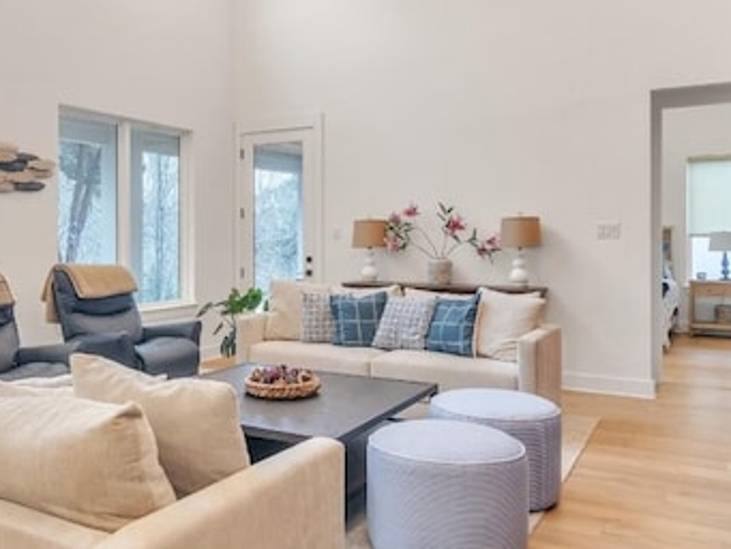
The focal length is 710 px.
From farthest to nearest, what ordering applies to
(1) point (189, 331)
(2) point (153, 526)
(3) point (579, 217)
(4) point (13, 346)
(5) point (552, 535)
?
(3) point (579, 217), (1) point (189, 331), (4) point (13, 346), (5) point (552, 535), (2) point (153, 526)

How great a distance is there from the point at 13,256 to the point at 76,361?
133 inches

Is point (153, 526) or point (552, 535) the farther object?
point (552, 535)

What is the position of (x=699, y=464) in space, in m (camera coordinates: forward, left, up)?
(3.90, -1.65, -0.95)

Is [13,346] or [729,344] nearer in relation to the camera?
[13,346]

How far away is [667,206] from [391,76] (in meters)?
4.58

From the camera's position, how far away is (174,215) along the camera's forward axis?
641 centimetres

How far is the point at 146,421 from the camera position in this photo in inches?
58.9

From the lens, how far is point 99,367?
5.79 feet

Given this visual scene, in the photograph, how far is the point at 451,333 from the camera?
4.52 meters

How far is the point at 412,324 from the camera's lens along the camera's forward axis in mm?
4655

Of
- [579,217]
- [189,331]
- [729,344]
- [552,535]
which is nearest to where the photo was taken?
[552,535]

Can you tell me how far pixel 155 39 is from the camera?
5889mm

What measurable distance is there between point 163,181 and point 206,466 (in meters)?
5.05

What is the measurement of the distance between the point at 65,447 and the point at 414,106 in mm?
5208

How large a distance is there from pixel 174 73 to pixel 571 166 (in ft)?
11.2

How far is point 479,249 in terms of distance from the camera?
5.96m

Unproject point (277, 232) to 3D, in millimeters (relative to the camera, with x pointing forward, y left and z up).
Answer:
(6829, 868, 406)

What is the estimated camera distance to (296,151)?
666cm

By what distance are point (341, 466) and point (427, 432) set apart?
0.80 m

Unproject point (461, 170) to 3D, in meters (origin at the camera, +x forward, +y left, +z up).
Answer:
(6.02, -0.76, 0.86)

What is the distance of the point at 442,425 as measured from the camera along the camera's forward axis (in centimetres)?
277

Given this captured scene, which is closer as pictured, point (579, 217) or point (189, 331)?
point (189, 331)
